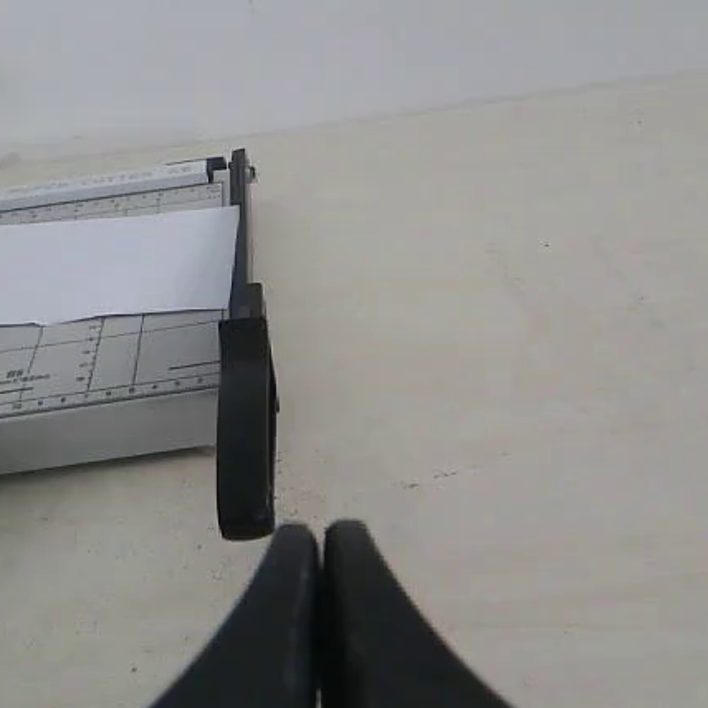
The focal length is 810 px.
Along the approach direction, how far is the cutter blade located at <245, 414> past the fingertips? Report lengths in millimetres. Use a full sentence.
The approach depth from the fingertips to the cutter blade located at <245, 414> is about 162 mm.
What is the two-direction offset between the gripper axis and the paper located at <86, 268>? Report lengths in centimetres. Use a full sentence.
The alignment correction needed for the paper located at <86, 268> in the gripper frame is 12.6 cm left and 3.6 cm down.
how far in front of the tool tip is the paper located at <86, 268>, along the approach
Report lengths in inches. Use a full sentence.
The remaining forward travel before the fingers are even with the paper located at <86, 268> is 13.3 in.
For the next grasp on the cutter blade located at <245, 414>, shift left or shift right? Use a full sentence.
In the photo, the cutter blade located at <245, 414> is found to the left of the gripper.
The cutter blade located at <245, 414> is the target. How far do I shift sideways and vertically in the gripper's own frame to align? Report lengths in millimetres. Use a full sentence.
Aligning the claw with the cutter blade located at <245, 414> in the gripper's frame takes 25 mm left and 46 mm down.
